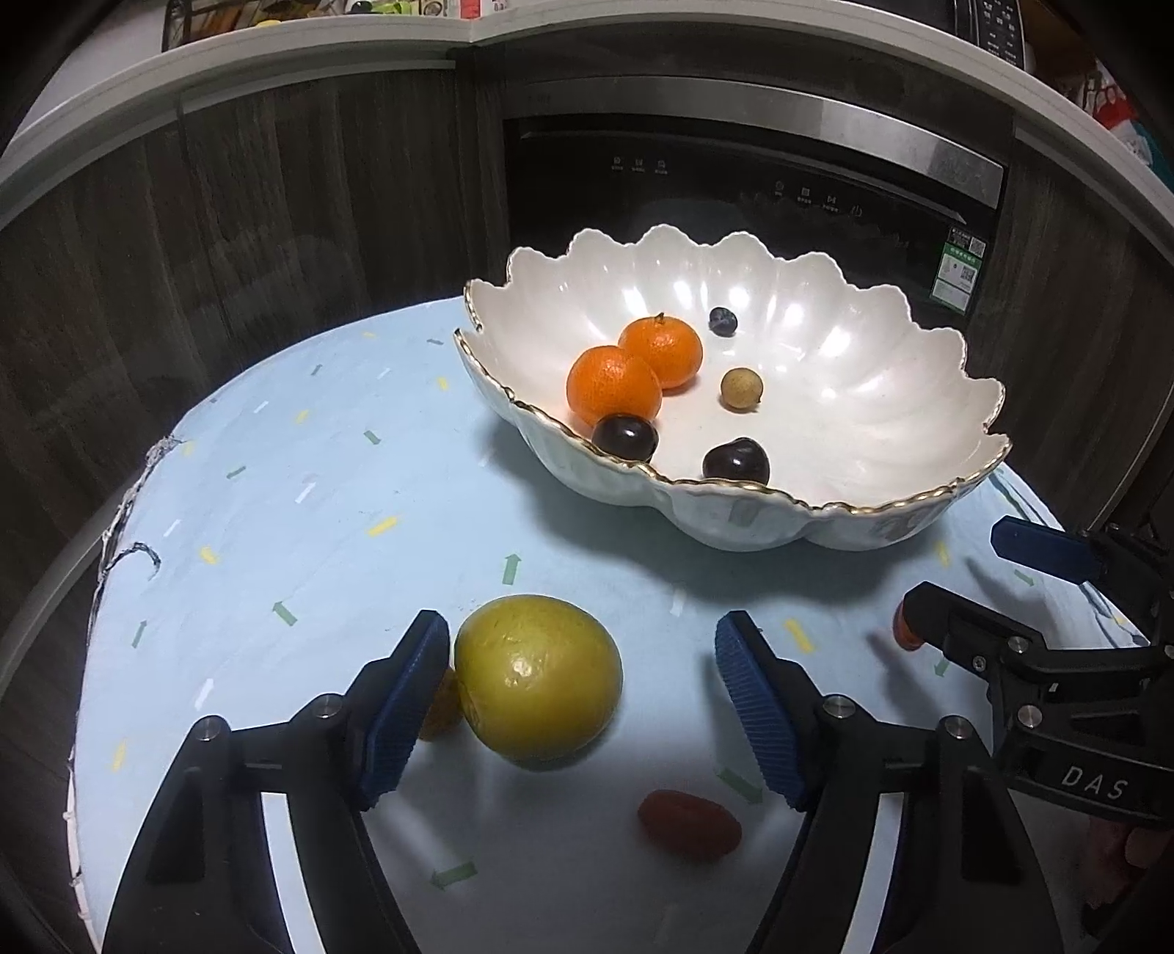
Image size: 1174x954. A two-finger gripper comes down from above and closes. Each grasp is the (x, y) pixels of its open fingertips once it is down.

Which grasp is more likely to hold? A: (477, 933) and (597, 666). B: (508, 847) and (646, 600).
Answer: B

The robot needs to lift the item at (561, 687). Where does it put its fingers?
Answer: [[522, 825], [550, 585]]

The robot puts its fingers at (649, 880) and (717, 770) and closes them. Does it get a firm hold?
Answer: Yes

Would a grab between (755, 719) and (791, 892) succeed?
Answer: No

